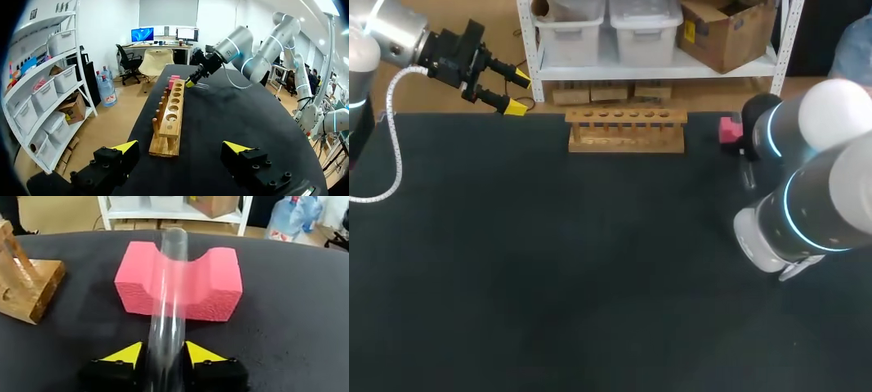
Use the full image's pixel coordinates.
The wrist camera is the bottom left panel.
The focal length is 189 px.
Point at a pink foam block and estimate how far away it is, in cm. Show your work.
Position in the image: (211, 282)
Endpoints: (115, 277), (241, 286)
Span in the image = sqrt((241 - 115)^2 + (286 - 277)^2) = 126 px
True span ≈ 8.1 cm
Distance = focal length * true span / span in the image = 189 * 8.1 / 126 = 12.1 cm
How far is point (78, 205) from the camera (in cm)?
197.2
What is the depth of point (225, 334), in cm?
13.1
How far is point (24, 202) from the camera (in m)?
2.332
